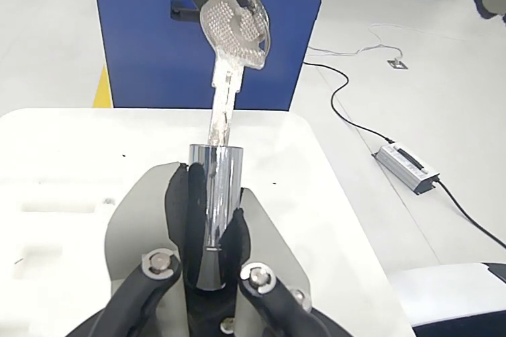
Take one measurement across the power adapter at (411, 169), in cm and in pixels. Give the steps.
Physical span ≈ 29.1 cm
Edge pixels: (382, 146), (432, 187)
Span in the image = √((432 - 382)² + (187 - 146)²) = 65 px
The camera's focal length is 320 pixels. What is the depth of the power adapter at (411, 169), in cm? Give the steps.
Distance from the camera = focal length × physical span / span in the image = 320 × 29.1 / 65 = 143.3 cm
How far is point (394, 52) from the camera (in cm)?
252.1
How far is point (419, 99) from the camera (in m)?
2.054
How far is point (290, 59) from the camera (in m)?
0.661
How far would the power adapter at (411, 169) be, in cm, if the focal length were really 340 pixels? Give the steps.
Distance from the camera = focal length × physical span / span in the image = 340 × 29.1 / 65 = 152.2 cm
